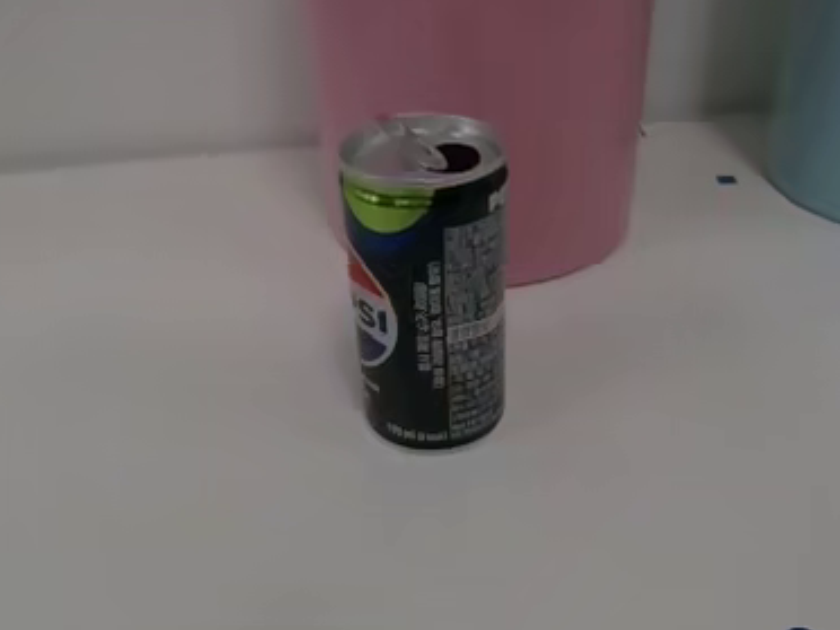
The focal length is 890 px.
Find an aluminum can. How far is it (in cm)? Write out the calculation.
Position in the image: (427, 285)
Edge pixels: (423, 116), (423, 450)
Span in pixels = 450 - 116 = 334 px
Physical span ~ 11.2 cm
Depth = focal length * physical span / span in pixels = 890 * 11.2 / 334 = 29.8 cm
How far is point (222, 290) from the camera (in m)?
0.41
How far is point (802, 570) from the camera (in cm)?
26.3
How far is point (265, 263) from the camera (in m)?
0.43
